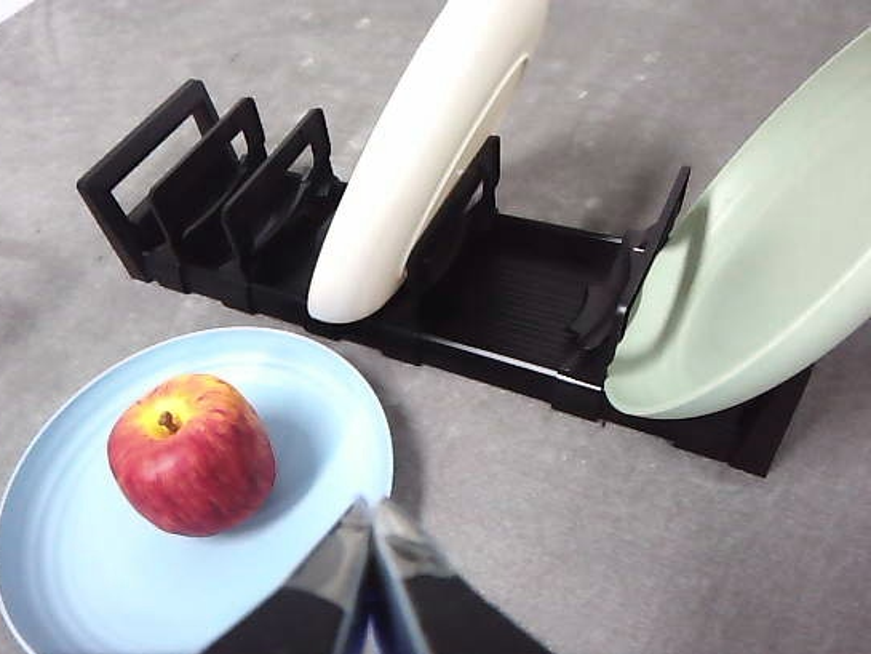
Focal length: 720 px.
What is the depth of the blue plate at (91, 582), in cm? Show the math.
Real size ≈ 19.8 cm
Opposite edges: (12, 631), (336, 355)
Size in pixels = √((336 - 12)² + (631 - 355)²) = 426 px
Depth = focal length × real size / size in pixels = 720 × 19.8 / 426 = 33.5 cm
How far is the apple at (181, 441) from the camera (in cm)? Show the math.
Real size ≈ 7.3 cm
Opposite edges: (149, 392), (236, 523)
Size in pixels = √((236 - 149)² + (523 - 392)²) = 157 px
Depth = focal length × real size / size in pixels = 720 × 7.3 / 157 = 33.5 cm
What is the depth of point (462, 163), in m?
0.33
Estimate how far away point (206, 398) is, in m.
0.32
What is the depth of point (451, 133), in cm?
27.5
